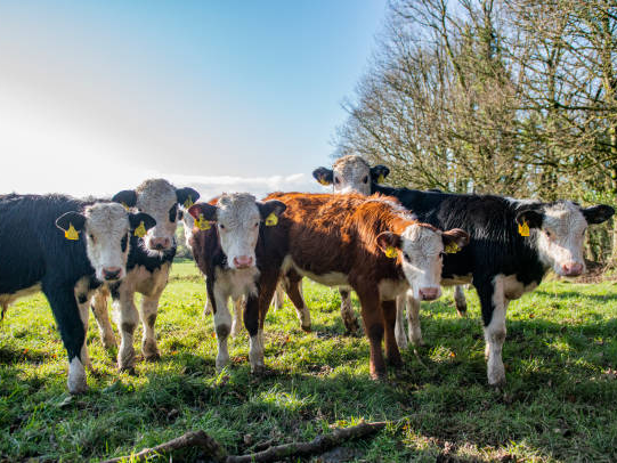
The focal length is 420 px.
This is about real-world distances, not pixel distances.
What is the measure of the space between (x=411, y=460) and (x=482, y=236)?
2.84 m

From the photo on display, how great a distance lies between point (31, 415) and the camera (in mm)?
3831

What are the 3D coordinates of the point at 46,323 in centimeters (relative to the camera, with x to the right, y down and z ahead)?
(-483, 169, 761)

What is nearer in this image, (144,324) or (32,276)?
(32,276)

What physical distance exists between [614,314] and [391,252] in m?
5.49

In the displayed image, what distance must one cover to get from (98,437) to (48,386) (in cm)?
180

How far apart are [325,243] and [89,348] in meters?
3.95

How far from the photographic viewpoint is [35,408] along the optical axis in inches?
155

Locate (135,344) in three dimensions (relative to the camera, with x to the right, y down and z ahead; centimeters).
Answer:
(-274, 179, 654)

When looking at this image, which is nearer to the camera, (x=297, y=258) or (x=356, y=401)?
(x=356, y=401)

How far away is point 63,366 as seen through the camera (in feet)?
17.5

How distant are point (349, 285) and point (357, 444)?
244cm

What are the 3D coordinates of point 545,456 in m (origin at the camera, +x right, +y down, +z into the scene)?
(1.89, 1.79, 3.33)

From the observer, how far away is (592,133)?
381 inches

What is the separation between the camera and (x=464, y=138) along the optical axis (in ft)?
44.6

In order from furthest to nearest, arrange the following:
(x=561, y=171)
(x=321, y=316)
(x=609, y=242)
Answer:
(x=609, y=242)
(x=561, y=171)
(x=321, y=316)

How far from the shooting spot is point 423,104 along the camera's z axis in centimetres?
1580

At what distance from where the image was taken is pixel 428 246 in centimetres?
452

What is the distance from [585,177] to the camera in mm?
11669

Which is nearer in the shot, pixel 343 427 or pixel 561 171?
pixel 343 427

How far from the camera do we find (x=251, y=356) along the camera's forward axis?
17.0 ft

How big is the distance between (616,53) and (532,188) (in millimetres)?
4392

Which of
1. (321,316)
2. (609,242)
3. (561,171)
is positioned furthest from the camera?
(609,242)
